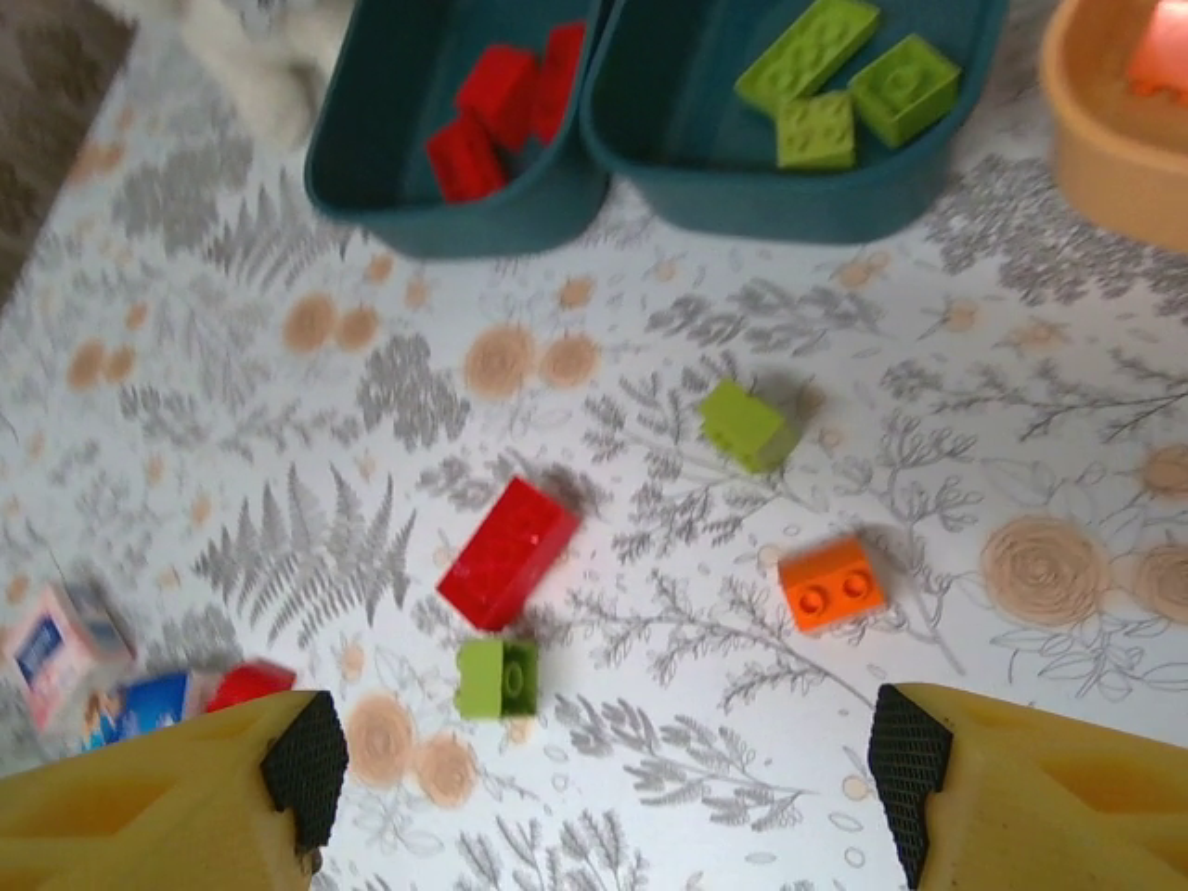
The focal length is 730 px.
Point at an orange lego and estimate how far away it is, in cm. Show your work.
Location: (830, 585)
Endpoints: (787, 600), (871, 571)
Apparent span = √((871 − 787)² + (600 − 571)²) = 89 px
Real span ≈ 3.1 cm
Distance = focal length × real span ÷ apparent span = 730 × 3.1 ÷ 89 = 25.4 cm
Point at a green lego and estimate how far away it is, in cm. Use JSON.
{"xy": [904, 91], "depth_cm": 30.7}
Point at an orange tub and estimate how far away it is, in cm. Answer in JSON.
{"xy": [1096, 130], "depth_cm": 23.2}
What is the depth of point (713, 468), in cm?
31.7
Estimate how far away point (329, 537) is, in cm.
39.0
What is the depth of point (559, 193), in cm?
34.2
